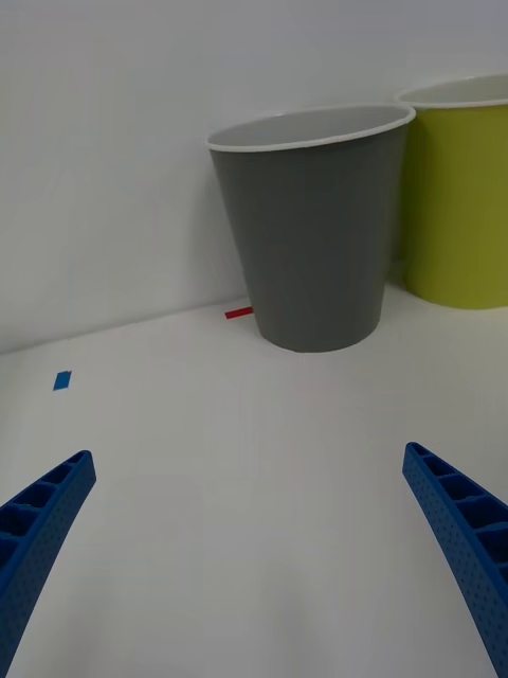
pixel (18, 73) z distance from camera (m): 0.424
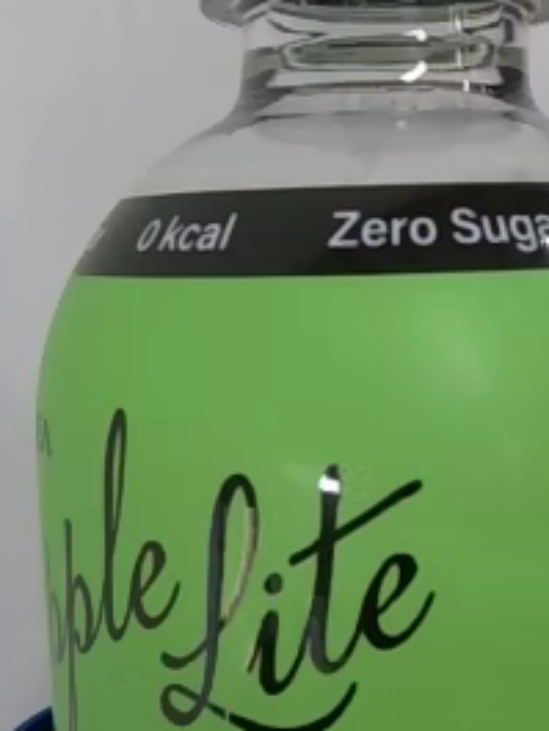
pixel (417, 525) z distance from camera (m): 0.074
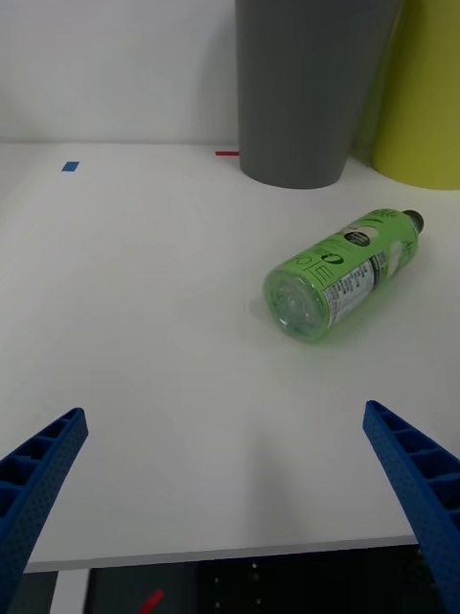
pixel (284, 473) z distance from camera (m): 0.226
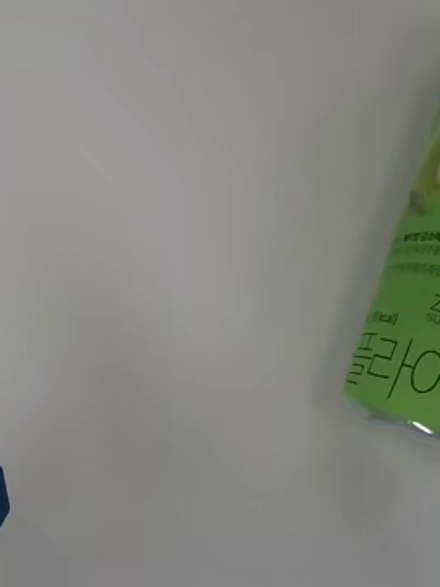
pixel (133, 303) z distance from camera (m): 0.288
